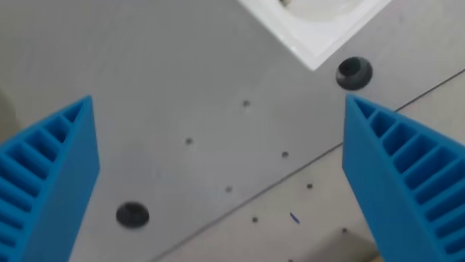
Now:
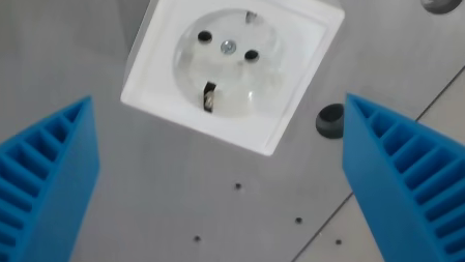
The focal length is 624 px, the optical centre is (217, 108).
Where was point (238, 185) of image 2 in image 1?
[246, 103]
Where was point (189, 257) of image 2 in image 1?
[174, 157]
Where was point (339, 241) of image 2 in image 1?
[310, 186]
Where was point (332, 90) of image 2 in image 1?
[366, 43]
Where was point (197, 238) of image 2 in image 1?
[189, 141]
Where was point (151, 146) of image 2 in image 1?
[187, 38]
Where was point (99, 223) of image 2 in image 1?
[108, 95]
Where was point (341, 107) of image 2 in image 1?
[361, 63]
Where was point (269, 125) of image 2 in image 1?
[330, 40]
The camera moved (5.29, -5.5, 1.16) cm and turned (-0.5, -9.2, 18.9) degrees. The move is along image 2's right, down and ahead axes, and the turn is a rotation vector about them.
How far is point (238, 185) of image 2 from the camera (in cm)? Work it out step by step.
Same point in image 1: (246, 103)
Lens distortion: small
With the camera's turn undone = (246, 103) rotated by (0.5, 9.2, -18.9) degrees = (342, 72)
Parallax in y = 72 − 185 = -113 px
Pixels from centre = 72 − 108 = -36 px
Depth = (focal length × move down − pixels from centre × move ahead) ÷ parallax = (624 × (-5.5) − (-36) × 1.16) ÷ (-113) = (-3432 − (-41.76)) ÷ (-113) = -3390.24 ÷ (-113) = 30.0 cm
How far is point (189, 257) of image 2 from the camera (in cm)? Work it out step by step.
Same point in image 1: (174, 157)
Lens distortion: small
With the camera's turn undone = (174, 157) rotated by (0.5, 9.2, -18.9) degrees = (290, 147)
Parallax in y = 147 − 257 = -110 px
Pixels from centre = 147 − 108 = 39 px
Depth = (focal length × move down − pixels from centre × move ahead) ÷ parallax = (624 × (-5.5) − 39 × 1.16) ÷ (-110) = (-3432 − 45.24) ÷ (-110) = -3477.24 ÷ (-110) = 31.6 cm
